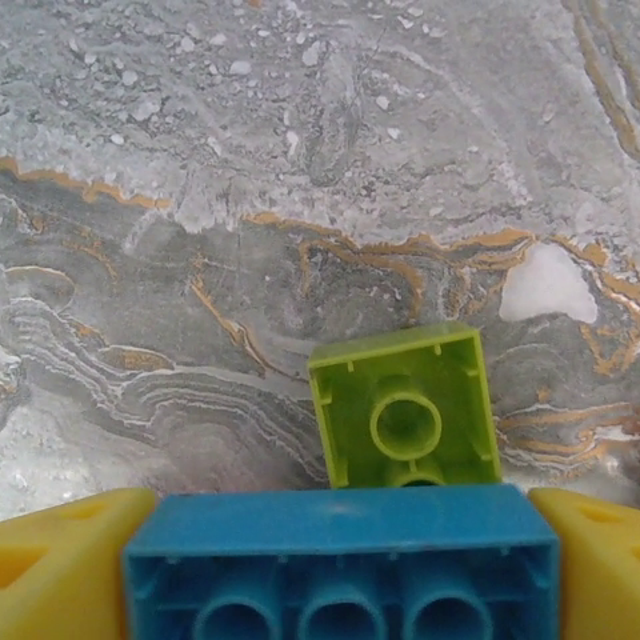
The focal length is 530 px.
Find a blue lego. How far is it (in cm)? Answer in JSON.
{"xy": [412, 563], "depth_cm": 7.7}
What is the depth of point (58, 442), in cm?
12.3
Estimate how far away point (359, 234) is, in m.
0.12
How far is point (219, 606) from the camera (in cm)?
7.5
